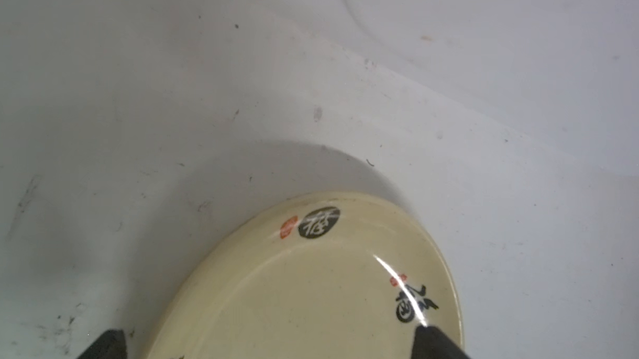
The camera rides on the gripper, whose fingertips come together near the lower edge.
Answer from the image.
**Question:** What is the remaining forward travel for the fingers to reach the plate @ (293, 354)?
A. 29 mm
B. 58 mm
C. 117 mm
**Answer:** A

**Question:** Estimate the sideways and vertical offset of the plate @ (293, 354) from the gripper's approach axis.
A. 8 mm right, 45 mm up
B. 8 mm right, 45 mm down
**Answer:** B

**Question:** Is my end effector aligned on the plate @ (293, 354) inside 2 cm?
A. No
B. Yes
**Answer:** A

